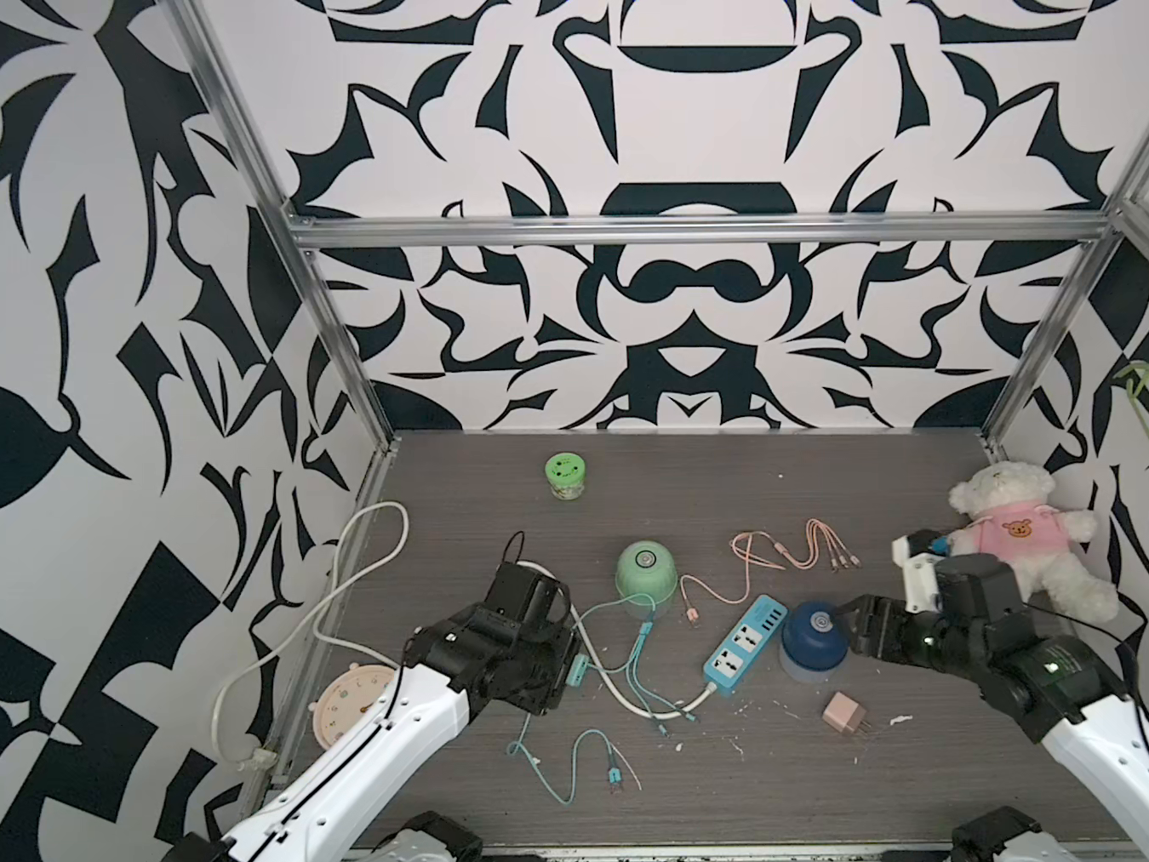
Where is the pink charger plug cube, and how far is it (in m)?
(843, 713), 0.865 m
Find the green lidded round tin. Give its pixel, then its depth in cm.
(566, 473), 109.9 cm
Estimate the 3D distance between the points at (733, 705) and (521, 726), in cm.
29.1
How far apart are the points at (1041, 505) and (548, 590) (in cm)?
80.4
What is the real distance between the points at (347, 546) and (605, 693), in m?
0.55
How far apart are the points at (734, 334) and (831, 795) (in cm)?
72.5
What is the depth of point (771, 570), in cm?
102.5
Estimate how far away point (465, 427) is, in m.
1.26
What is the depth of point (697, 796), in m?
0.82
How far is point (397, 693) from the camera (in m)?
0.51
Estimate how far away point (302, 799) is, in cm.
44.0
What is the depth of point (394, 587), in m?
1.02
